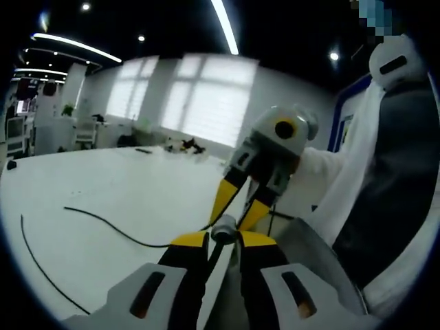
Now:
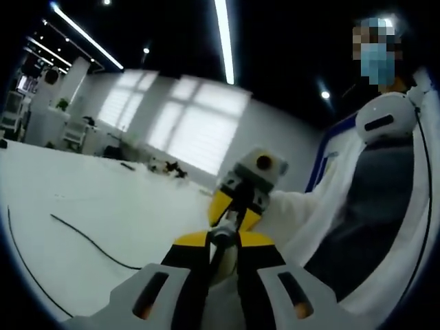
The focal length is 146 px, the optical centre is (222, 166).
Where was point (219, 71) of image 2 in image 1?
[221, 43]
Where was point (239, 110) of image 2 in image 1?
[249, 79]
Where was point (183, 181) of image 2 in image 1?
[202, 156]
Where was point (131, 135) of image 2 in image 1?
[143, 122]
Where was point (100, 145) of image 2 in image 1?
[113, 137]
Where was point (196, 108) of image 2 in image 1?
[204, 84]
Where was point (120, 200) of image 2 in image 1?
[139, 183]
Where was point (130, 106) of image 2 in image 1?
[136, 95]
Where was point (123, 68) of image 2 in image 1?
[121, 61]
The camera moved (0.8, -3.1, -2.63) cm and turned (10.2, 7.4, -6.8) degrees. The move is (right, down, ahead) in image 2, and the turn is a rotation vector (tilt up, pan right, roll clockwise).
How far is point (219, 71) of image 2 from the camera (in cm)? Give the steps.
Match in image 1: (221, 43)
Lens distortion: too large to triangulate
Estimated depth ≈ 258.7 cm
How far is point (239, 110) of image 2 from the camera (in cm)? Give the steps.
Match in image 1: (249, 79)
Lens distortion: too large to triangulate
Estimated depth ≈ 255.6 cm
